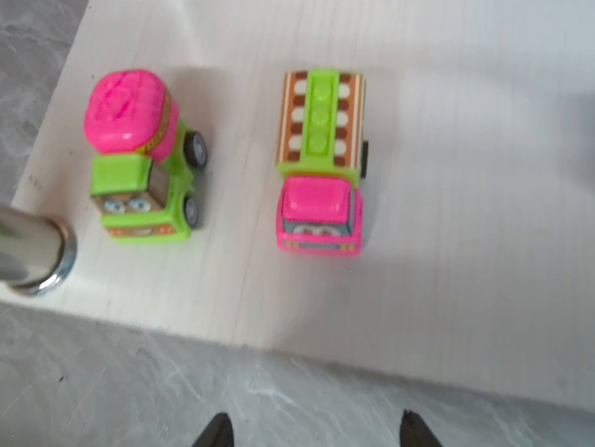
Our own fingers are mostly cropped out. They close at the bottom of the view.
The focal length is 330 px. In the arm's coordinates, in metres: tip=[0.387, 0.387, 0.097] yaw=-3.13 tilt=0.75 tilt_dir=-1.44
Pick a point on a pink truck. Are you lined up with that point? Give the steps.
Pink truck: at (321, 164)
Where the gripper would land if lowered vertically: (334, 394)
Error right in the picture ≈ 0.002 m
Error up in the picture ≈ 0.069 m
Picture right, in the arm's axes = (cos(yaw), sin(yaw)) = (cos(-3.13), sin(-3.13)) = (-1.000, -0.012)
Picture up, in the arm's axes = (-sin(yaw), cos(yaw)) = (0.012, -1.000)
Move = error right × picture right + error up × picture up = 0.002 × (-1.000, -0.012) + 0.069 × (0.012, -1.000) = (-0.001, -0.069) m
New position = tip + move = (0.387, 0.387) + (-0.001, -0.069) = (0.386, 0.318) m
Distance to move = √((-0.001)² + (-0.069)²) = 0.069 m
Lined up (within 0.02 m)? 0.069 ≥ 0.02, so no
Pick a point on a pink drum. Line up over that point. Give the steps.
Pink drum: at (127, 112)
Where the gripper would land if lowered vertically: (334, 394)
Error right in the picture ≈ -0.058 m
Error up in the picture ≈ 0.087 m
Picture right, in the arm's axes = (cos(yaw), sin(yaw)) = (cos(-3.13), sin(-3.13)) = (-1.000, -0.012)
Picture up, in the arm's axes = (-sin(yaw), cos(yaw)) = (0.012, -1.000)
Move = error right × picture right + error up × picture up = -0.058 × (-1.000, -0.012) + 0.087 × (0.012, -1.000) = (0.059, -0.086) m
New position = tip + move = (0.387, 0.387) + (0.059, -0.086) = (0.446, 0.301) m
Distance to move = √(0.059² + (-0.086)²) = 0.104 m
Already lined up (within 0.02 m)? 0.104 ≥ 0.02, so no
